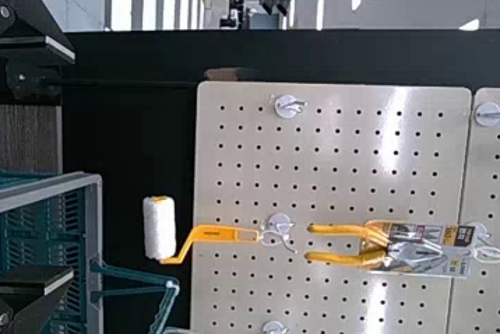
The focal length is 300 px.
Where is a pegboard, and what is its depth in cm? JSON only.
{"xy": [355, 162], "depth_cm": 45.2}
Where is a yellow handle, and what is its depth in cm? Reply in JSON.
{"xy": [207, 232], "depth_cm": 42.1}
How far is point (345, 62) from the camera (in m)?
0.48
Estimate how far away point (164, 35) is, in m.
0.51
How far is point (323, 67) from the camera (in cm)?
48.5
